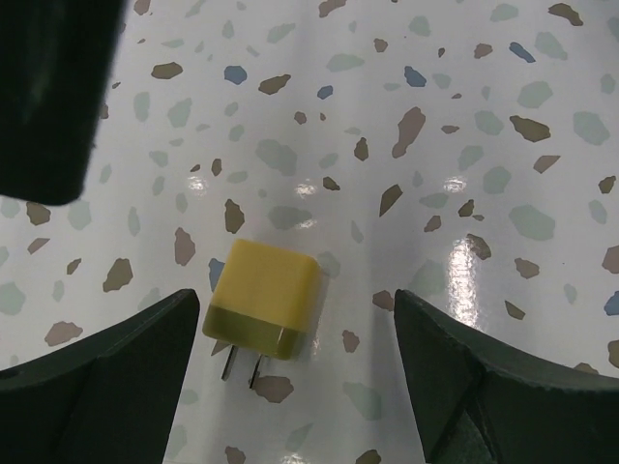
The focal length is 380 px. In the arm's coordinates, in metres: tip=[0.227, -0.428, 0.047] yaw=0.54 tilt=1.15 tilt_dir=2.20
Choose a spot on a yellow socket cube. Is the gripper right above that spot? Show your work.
Yellow socket cube: at (263, 302)
Spot straight below the gripper: (299, 300)
Error right in the image ≈ -0.015 m
Error up in the image ≈ 0.000 m
Image right, in the arm's axes = (cos(yaw), sin(yaw)) = (cos(0.54), sin(0.54)) = (0.858, 0.514)
Image up, in the arm's axes = (-sin(yaw), cos(yaw)) = (-0.514, 0.858)
Move = error right × image right + error up × image up = -0.015 × (0.858, 0.514) + 0.000 × (-0.514, 0.858) = (-0.013, -0.008) m
New position = tip + move = (0.227, -0.428) + (-0.013, -0.008) = (0.214, -0.436) m
Length of the move = √((-0.013)² + (-0.008)²) = 0.015 m
Lined up (within 0.02 m)? 0.015 < 0.02, so yes
